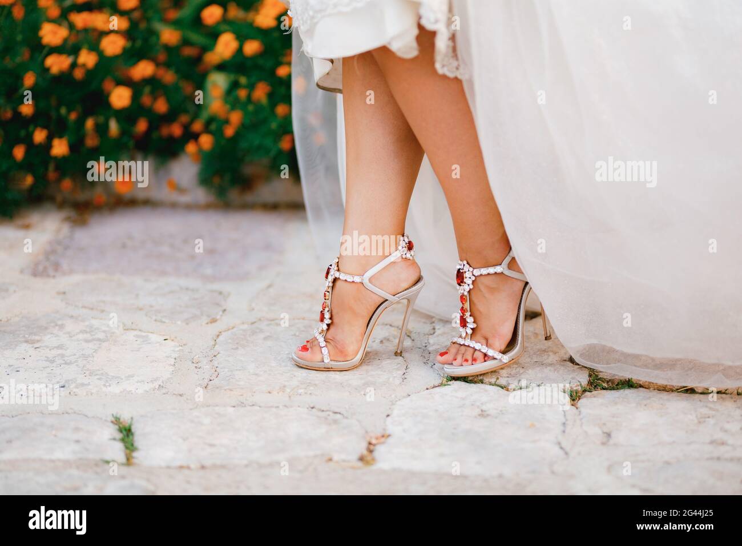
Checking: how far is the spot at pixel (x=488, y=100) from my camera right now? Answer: 1.38 meters.
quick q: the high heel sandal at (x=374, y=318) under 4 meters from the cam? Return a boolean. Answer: True
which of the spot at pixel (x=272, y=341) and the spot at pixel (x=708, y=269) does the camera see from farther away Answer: The spot at pixel (x=272, y=341) lies farther out.
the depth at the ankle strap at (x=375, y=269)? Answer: About 1.53 meters.
